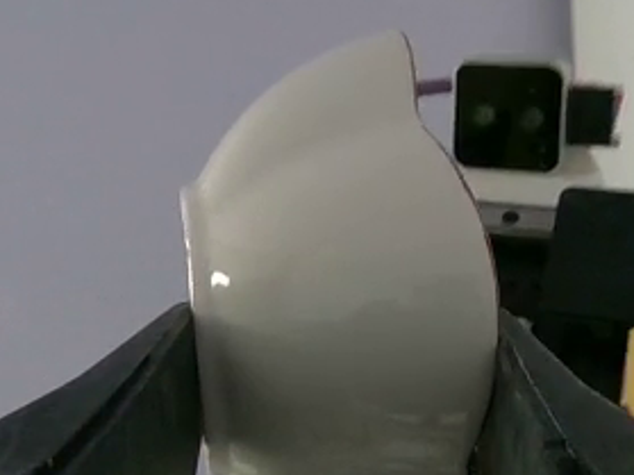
Tell me how far into the scene point (x=176, y=287) sits, measured from the camera. I need it in centimetres. Answer: approximately 91.3 cm
Which sits further from the lens, point (x=212, y=221) or point (x=123, y=57)? Answer: point (x=123, y=57)
Is point (x=32, y=246) nearer to the camera than point (x=271, y=319), or the other way round? Answer: point (x=271, y=319)
i need the depth for point (x=437, y=228)
I need it in centimetres. Answer: approximately 12.7 cm
Need depth of point (x=269, y=123) from the camera. I need it in centimetres. Answer: approximately 14.2 cm
